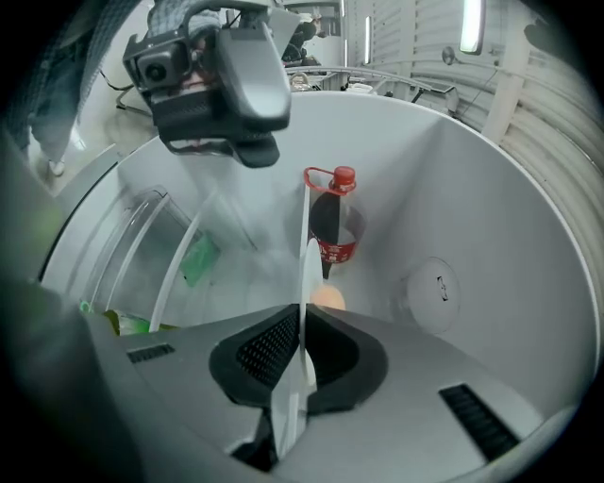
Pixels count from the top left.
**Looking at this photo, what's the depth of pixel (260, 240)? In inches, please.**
roughly 17.3 inches

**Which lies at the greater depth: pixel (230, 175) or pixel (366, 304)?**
pixel (366, 304)

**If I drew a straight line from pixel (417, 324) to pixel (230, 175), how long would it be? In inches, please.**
roughly 17.3 inches

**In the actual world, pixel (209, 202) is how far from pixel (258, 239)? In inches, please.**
roughly 7.7 inches

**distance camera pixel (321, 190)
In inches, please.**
roughly 6.8 inches

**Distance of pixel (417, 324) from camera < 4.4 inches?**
nope

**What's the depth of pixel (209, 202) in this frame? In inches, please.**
roughly 10.3 inches

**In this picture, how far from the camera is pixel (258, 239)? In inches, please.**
roughly 17.1 inches

